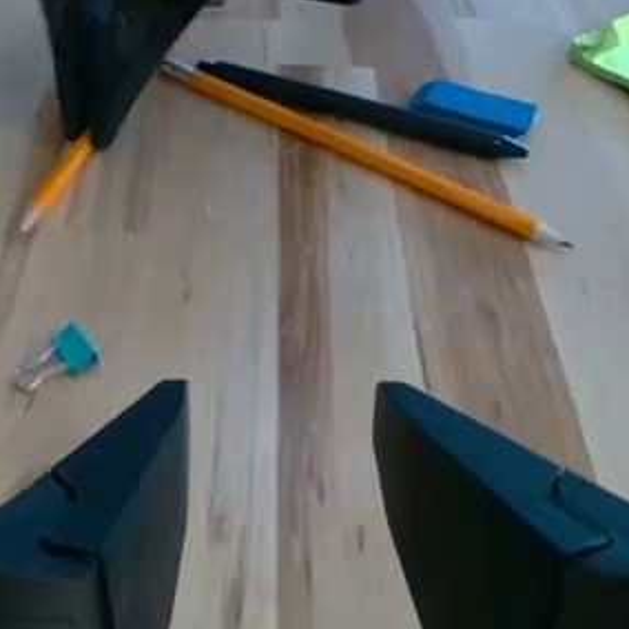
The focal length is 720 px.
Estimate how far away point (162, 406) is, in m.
0.094
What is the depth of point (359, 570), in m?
0.181
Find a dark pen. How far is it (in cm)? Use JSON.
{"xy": [302, 96], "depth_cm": 30.8}
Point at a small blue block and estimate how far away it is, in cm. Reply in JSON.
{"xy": [503, 116], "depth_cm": 29.5}
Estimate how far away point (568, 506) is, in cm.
6.7
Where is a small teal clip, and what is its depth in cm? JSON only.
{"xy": [69, 355], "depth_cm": 22.2}
